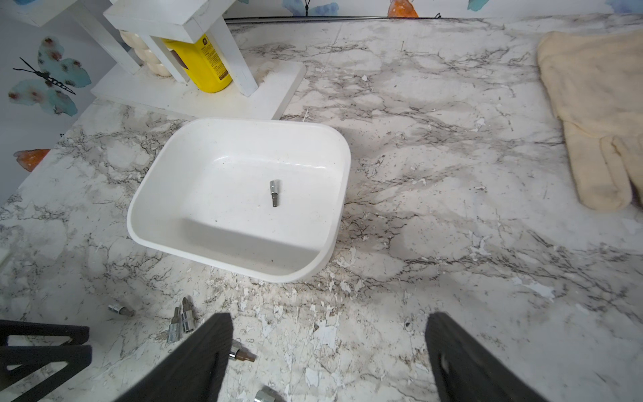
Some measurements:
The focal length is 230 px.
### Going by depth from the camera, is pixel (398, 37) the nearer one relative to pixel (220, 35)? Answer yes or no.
No

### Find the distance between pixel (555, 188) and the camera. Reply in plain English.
About 24 centimeters.

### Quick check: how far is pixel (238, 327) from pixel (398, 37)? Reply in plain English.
They're about 47 centimeters apart.

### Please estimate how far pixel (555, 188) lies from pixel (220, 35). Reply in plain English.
43 centimeters

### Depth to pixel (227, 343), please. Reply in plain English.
I'd say 10 centimeters.

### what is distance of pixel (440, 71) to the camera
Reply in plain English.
Around 34 centimeters.

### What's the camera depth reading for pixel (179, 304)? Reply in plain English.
The depth is 27 centimeters.

